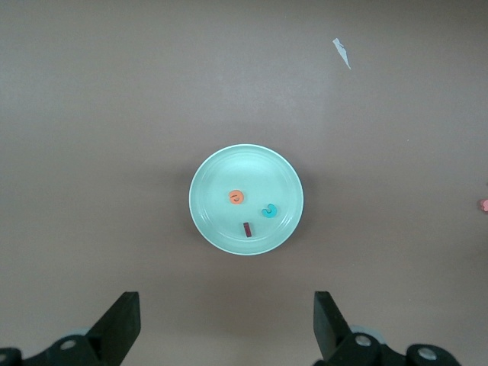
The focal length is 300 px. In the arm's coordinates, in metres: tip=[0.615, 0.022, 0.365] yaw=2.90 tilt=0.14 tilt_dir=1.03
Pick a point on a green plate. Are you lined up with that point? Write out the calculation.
Green plate: at (252, 169)
Spot straight below the gripper: (249, 174)
Offset right in the picture ≈ 0.005 m
Offset up in the picture ≈ 0.008 m
Picture right, in the arm's axes = (cos(yaw), sin(yaw)) = (cos(2.90), sin(2.90)) = (-0.971, 0.239)
Picture up, in the arm's axes = (-sin(yaw), cos(yaw)) = (-0.239, -0.971)
Move = offset right · picture right + offset up · picture up = 0.005 · (-0.971, 0.239) + 0.008 · (-0.239, -0.971) = (-0.007, -0.007) m
Target = tip + move = (0.615, 0.022) + (-0.007, -0.007) = (0.608, 0.015) m
Distance to move = √((-0.007)² + (-0.007)²) = 0.010 m
Lined up (within 0.02 m)? 0.010 < 0.02, so yes
